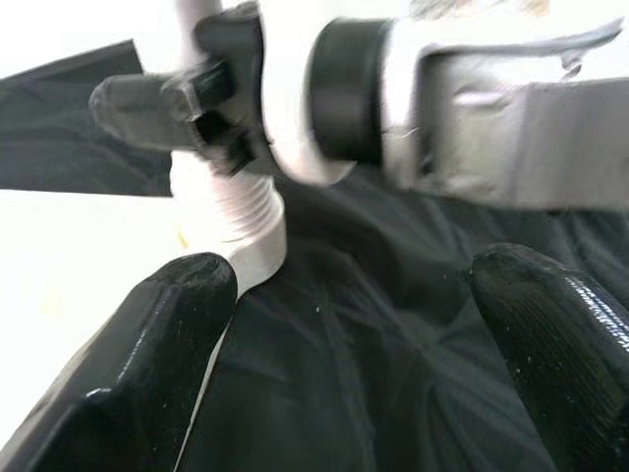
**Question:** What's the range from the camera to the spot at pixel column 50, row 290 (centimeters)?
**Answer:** It's roughly 21.0 cm from the lens.

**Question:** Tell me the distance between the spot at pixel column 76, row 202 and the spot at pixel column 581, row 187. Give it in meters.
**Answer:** Estimated: 0.275 m.

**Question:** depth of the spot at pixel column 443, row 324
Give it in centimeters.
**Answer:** It's roughly 20.1 cm from the lens.

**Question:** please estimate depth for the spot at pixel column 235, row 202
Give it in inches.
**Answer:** I'd say 7.2 in.

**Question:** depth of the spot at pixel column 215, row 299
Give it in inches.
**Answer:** I'd estimate 3.4 in.

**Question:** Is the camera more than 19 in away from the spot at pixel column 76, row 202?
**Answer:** No

